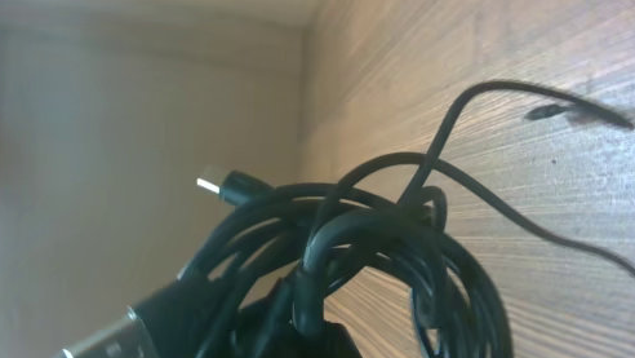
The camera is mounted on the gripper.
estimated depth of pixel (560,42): 26.3 cm
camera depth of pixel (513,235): 28.7 cm
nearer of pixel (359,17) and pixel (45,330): pixel (359,17)
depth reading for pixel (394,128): 47.8 cm
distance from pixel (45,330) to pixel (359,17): 83.0 cm
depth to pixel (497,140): 31.1 cm
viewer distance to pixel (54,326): 81.6 cm
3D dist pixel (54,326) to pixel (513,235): 88.2 cm
